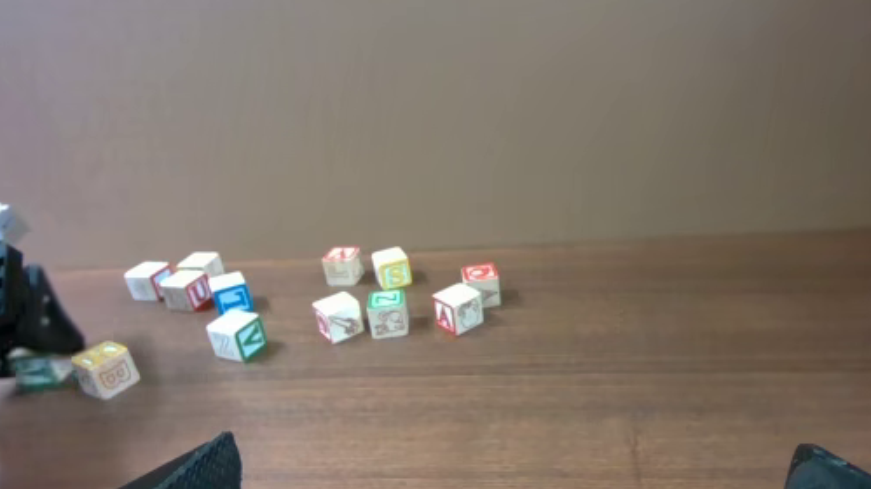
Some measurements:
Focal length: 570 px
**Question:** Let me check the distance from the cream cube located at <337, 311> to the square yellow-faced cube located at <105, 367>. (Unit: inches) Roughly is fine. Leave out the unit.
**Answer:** 7

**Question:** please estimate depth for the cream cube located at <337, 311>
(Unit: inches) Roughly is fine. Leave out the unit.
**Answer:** 18

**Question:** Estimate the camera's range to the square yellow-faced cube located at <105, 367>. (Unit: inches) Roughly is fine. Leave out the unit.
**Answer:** 17

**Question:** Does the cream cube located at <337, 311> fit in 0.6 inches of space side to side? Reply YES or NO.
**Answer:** NO.

